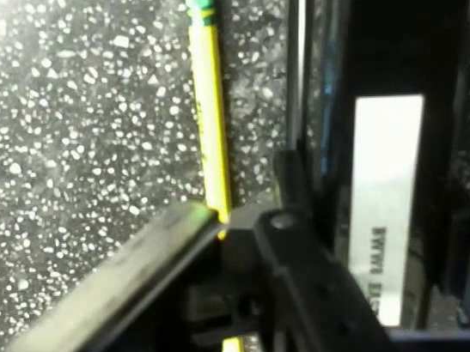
From this photo, how wide is the white label located at (387, 115) (inches)? -> roughly 0.5 inches
